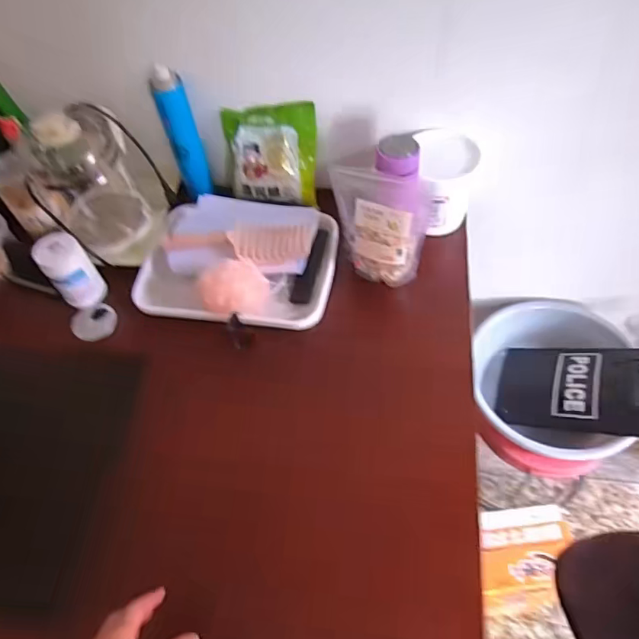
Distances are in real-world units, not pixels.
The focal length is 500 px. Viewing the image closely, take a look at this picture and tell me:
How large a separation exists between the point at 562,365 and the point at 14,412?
42.42 inches

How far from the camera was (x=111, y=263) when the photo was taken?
33.32 inches

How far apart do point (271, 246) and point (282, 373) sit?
0.656 feet

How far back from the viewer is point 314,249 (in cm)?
83.3

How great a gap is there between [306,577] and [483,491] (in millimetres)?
960

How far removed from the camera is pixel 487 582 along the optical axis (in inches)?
34.55

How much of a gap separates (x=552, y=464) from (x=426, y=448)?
0.622 metres

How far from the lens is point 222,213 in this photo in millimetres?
846

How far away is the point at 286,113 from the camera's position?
2.677 feet

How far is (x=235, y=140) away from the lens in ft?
2.806

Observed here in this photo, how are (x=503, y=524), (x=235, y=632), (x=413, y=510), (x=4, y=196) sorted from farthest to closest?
(x=503, y=524), (x=4, y=196), (x=413, y=510), (x=235, y=632)

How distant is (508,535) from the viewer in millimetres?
926

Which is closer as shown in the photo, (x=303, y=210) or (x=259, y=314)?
(x=259, y=314)

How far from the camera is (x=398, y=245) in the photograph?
0.732 meters

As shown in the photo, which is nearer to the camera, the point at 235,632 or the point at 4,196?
the point at 235,632

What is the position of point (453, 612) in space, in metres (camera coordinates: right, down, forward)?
(0.146, 0.320, 0.549)

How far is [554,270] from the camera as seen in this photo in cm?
126.7

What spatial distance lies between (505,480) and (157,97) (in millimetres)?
1235

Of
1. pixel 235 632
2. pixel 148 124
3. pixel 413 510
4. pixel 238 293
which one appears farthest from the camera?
pixel 148 124

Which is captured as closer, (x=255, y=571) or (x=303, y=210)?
(x=255, y=571)

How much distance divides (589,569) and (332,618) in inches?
11.80

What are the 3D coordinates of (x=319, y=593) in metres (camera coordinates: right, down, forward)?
(0.000, 0.304, 0.558)

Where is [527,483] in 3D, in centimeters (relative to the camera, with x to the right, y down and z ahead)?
(56.5, 44.7, 136.8)
